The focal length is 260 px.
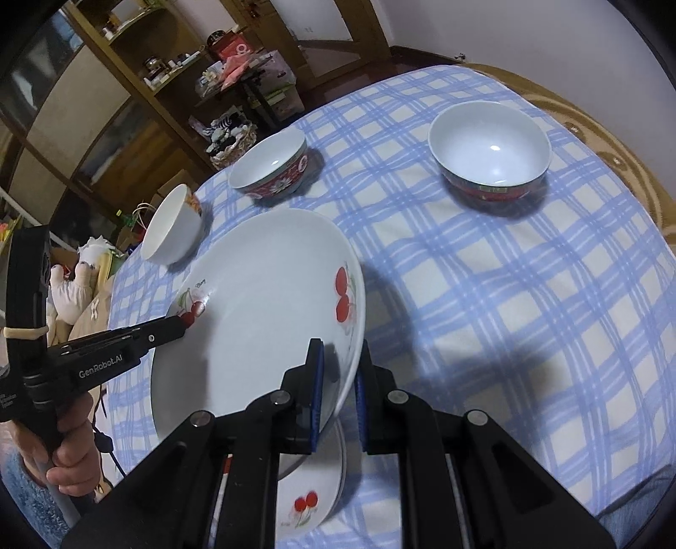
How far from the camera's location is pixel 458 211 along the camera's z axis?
0.664ft

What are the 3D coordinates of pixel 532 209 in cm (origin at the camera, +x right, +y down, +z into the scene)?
(17.3, -6.3, 17.7)

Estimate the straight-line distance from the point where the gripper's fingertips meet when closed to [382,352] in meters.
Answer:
0.066

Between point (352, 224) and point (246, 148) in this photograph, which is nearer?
point (352, 224)

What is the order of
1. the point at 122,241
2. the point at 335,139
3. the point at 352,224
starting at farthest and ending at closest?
the point at 122,241, the point at 335,139, the point at 352,224

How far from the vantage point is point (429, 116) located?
268 millimetres

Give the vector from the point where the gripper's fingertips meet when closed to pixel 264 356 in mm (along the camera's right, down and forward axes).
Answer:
(-48, 13, 30)

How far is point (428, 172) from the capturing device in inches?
9.23

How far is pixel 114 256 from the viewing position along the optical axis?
29.22 inches

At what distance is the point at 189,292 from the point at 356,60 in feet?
6.986

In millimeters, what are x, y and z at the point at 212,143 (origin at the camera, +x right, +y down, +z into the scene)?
(-664, -728, 1137)

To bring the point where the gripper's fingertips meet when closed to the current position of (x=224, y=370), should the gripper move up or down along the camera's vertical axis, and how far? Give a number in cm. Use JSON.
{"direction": "down", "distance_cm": 3.0}

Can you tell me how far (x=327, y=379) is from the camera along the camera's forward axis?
0.117 m

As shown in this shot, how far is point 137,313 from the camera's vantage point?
0.374 m

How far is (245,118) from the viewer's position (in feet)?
4.018

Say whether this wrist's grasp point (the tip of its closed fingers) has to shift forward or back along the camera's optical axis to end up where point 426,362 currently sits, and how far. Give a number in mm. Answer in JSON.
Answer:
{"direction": "forward", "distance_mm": 40}

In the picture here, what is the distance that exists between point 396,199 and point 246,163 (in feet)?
0.726

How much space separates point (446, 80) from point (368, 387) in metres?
0.447

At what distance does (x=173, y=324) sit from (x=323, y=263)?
0.445 feet

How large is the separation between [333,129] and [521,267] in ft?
1.003

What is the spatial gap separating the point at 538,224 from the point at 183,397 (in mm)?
317

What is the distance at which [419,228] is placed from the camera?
0.207 meters

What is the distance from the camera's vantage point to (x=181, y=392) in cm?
15.9

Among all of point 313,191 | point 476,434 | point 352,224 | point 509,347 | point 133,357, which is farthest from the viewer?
point 313,191

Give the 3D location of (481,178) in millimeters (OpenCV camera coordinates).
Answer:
(133, -95, 202)

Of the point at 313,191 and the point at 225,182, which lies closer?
the point at 313,191

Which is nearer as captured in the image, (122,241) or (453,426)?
(453,426)
